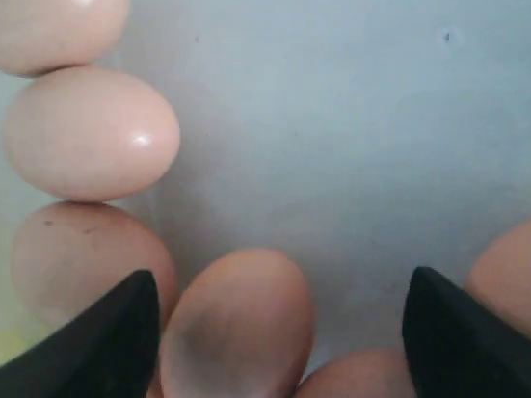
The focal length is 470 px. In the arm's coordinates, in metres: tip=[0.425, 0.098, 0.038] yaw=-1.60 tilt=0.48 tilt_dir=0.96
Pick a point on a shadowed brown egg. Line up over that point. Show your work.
Shadowed brown egg: at (362, 390)
Going straight down, the gripper lands at: (283, 304)
Error right in the image ≈ 0.021 m
Error up in the image ≈ -0.014 m
Image right, in the arm's axes = (cos(yaw), sin(yaw)) = (cos(-1.60), sin(-1.60)) = (-0.029, -1.000)
Image up, in the arm's axes = (-sin(yaw), cos(yaw)) = (1.000, -0.029)
Move = error right × image right + error up × image up = 0.021 × (-0.029, -1.000) + (-0.014) × (1.000, -0.029) = (-0.015, -0.021) m
Target = tip + move = (0.425, 0.098) + (-0.015, -0.021) = (0.410, 0.077) m
Length of the move = √((-0.015)² + (-0.021)²) = 0.026 m
Already lined up (within 0.02 m)? 0.026 ≥ 0.02, so no
